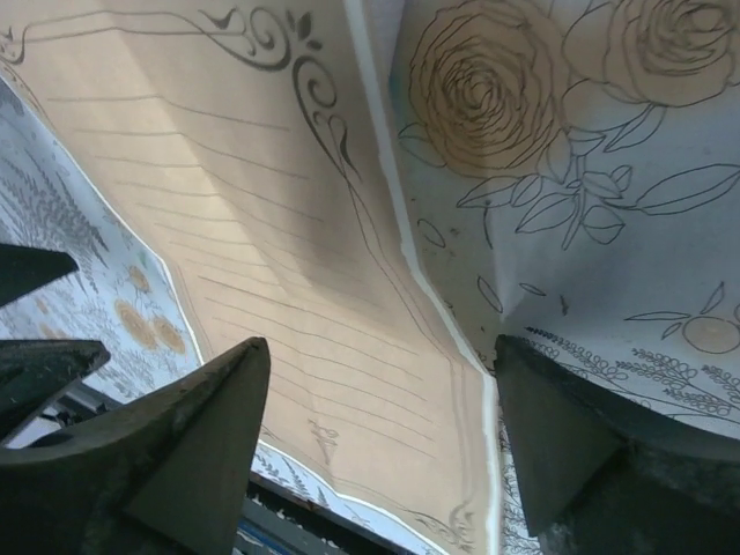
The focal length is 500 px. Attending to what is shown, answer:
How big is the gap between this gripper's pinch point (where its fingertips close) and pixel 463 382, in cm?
4.0

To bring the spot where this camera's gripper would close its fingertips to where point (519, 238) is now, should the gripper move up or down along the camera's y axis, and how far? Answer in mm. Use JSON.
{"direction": "up", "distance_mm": 30}

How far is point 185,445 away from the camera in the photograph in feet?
0.294

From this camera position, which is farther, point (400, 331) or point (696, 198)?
point (400, 331)

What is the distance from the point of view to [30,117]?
25.9 cm

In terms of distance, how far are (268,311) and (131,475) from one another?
0.150m

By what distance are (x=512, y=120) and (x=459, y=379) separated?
0.092 m

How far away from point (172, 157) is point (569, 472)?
0.163 m

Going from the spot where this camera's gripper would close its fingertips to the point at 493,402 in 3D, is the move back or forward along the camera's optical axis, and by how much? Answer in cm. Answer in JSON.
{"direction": "forward", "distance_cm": 1.9}

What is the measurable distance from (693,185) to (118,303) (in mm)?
325

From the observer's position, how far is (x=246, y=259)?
7.99 inches

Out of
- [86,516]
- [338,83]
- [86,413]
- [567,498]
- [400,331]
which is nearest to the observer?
[86,516]

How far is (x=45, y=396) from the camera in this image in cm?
23.2

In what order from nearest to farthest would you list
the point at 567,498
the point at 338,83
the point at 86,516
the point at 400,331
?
the point at 86,516
the point at 567,498
the point at 338,83
the point at 400,331

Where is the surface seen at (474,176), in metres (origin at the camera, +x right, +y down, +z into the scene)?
(0.027, -0.026, 0.128)

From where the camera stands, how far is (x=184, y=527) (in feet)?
0.292

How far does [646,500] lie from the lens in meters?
0.062

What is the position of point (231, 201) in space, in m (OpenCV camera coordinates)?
(-0.050, -0.027, 0.182)

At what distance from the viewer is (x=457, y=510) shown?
218 millimetres

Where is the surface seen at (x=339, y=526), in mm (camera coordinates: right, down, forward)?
(-20, 160, 319)

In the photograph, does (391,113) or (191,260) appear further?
(191,260)

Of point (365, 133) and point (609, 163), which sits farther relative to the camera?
point (365, 133)

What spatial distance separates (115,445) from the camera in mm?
70

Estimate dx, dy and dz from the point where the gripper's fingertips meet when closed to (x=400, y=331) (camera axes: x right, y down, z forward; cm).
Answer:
(0.7, -0.1, 2.7)

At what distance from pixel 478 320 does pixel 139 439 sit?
4.11 inches

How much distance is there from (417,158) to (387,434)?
130mm

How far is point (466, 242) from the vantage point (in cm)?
14.0
